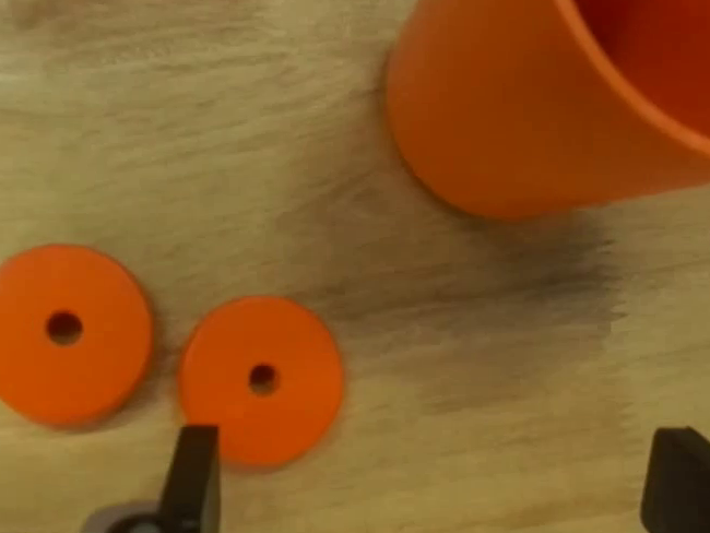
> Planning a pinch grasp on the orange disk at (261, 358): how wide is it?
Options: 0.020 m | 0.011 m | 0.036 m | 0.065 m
0.036 m
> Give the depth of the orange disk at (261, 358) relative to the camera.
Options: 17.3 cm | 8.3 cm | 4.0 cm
17.3 cm
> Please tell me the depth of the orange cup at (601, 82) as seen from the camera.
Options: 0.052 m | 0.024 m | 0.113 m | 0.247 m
0.113 m
